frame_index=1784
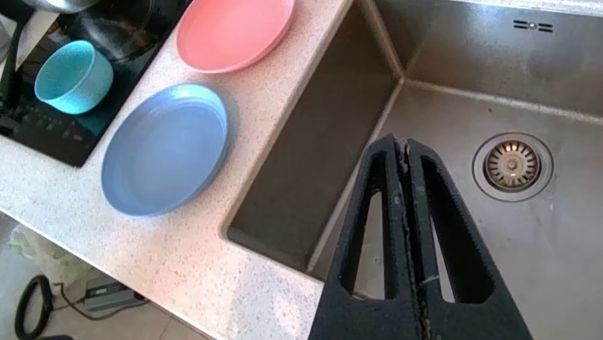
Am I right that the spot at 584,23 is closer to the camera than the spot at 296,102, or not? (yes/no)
Yes

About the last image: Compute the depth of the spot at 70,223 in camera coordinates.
Roughly 0.713 metres

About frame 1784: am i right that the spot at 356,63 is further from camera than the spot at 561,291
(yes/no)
Yes

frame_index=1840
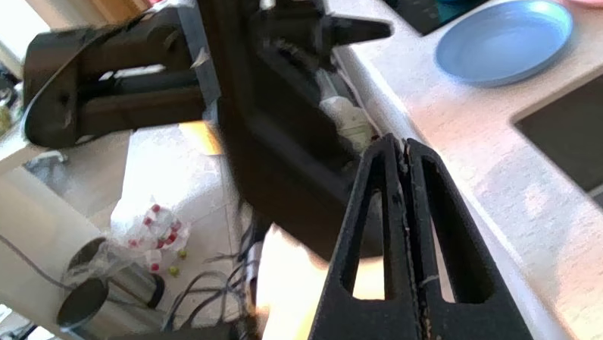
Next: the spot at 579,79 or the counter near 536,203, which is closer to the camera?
The counter near 536,203

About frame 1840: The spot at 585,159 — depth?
Roughly 0.677 metres

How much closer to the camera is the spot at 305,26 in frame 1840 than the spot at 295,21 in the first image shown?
0.132 metres

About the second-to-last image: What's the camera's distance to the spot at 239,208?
Roughly 0.618 metres

